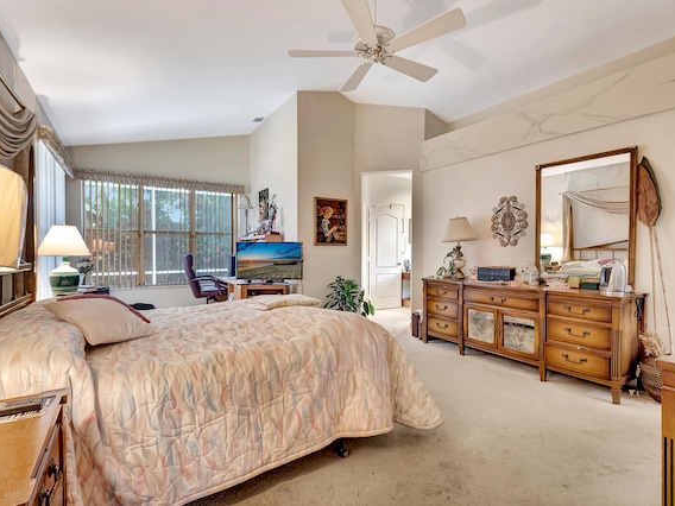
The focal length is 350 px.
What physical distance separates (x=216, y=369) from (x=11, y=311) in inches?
53.4

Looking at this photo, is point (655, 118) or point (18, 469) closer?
point (18, 469)

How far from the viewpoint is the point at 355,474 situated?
1825 mm

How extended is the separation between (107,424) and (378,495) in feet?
4.04

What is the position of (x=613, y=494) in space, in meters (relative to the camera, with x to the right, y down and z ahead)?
(1.32, 1.16, 1.71)

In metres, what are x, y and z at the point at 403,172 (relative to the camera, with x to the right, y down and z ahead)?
(0.97, -1.19, 5.24)

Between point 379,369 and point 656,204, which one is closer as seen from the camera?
point 379,369

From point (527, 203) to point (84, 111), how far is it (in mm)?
4977

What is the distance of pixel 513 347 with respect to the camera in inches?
135

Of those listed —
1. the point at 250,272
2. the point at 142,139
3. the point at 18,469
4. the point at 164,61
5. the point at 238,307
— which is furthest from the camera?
the point at 142,139

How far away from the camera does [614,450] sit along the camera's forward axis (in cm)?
208

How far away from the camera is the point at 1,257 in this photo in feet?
2.43

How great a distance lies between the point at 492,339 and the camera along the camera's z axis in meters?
3.63

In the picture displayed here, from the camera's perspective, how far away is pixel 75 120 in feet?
13.5

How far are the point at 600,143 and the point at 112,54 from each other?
14.2ft

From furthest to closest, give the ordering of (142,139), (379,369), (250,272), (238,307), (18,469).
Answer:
(142,139), (250,272), (238,307), (379,369), (18,469)

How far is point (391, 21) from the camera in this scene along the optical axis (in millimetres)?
3150

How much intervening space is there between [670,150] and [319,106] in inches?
149

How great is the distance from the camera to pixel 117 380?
133 cm

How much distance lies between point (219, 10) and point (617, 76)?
3.35m

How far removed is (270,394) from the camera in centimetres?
167

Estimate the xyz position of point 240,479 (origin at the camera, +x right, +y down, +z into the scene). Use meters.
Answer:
(-0.43, 1.00, 1.54)

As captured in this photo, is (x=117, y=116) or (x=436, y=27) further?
(x=117, y=116)
